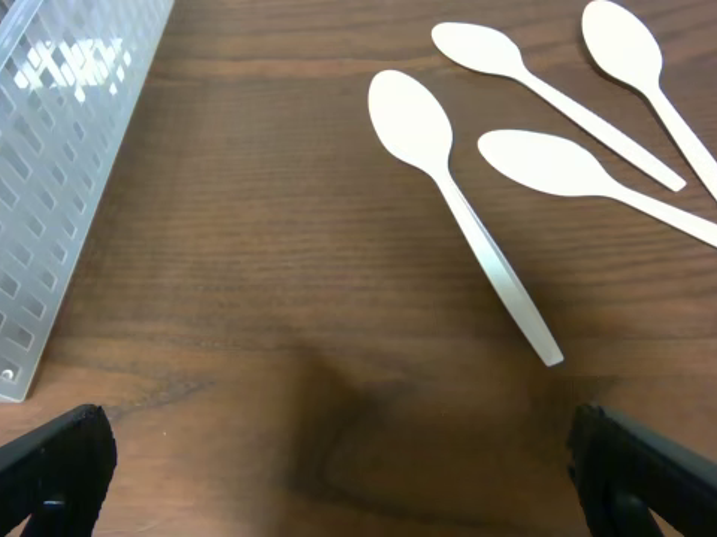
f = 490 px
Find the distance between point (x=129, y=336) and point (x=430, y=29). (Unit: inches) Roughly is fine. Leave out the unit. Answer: 10
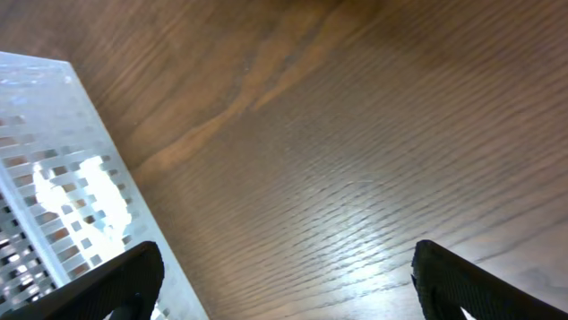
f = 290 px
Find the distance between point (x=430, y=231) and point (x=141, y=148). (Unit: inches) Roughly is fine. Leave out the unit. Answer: 9
